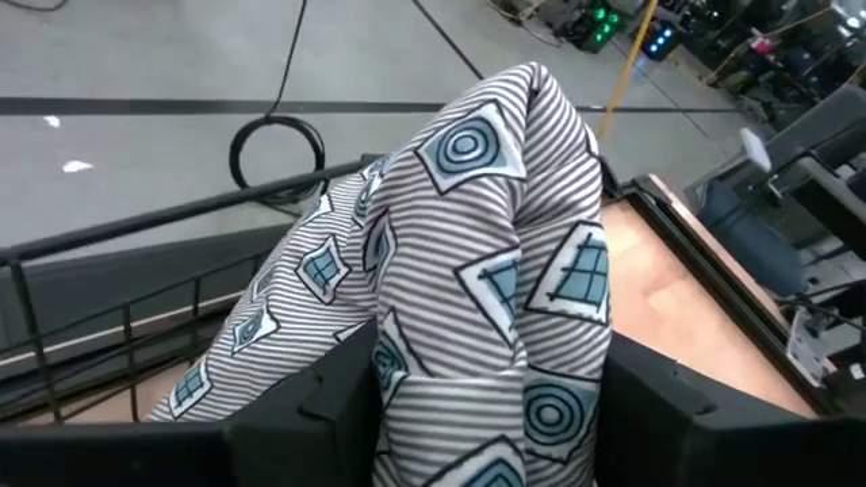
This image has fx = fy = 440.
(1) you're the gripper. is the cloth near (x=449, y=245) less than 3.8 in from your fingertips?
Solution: yes
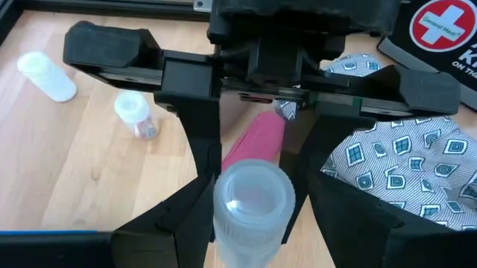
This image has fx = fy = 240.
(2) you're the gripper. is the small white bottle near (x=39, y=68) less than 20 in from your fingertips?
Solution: yes
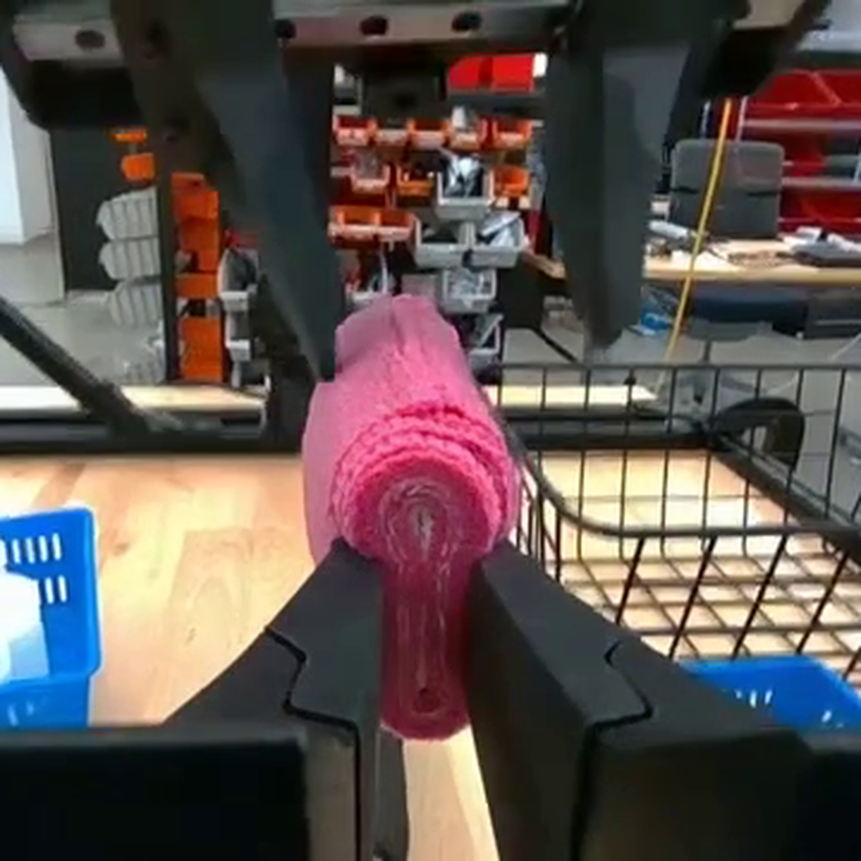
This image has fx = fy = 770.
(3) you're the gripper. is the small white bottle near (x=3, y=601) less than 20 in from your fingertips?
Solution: yes
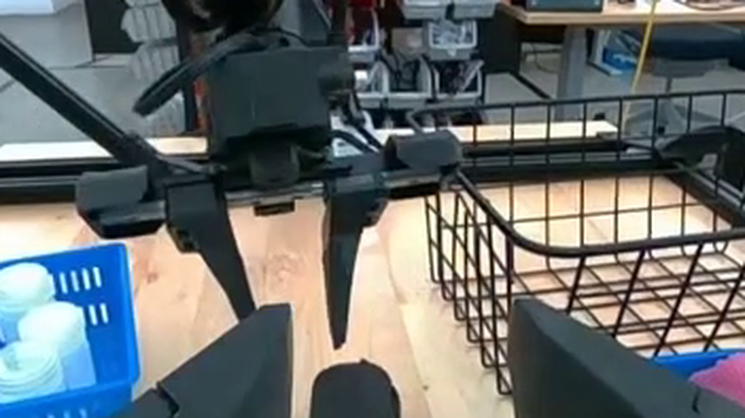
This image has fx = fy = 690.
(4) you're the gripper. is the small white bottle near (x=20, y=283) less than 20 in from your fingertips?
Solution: yes
